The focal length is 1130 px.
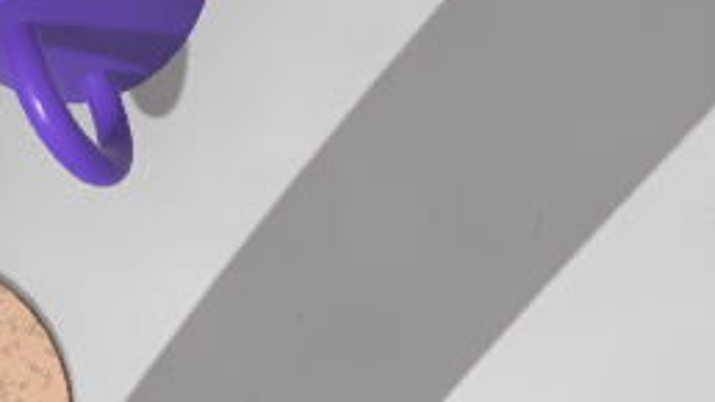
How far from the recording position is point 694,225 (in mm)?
329

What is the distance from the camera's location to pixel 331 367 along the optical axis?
1.103ft

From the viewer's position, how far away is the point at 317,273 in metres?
0.339

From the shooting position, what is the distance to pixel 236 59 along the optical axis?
0.348 m

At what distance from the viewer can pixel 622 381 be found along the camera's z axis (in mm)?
327

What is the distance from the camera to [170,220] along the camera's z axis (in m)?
0.346

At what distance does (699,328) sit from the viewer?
0.326 m
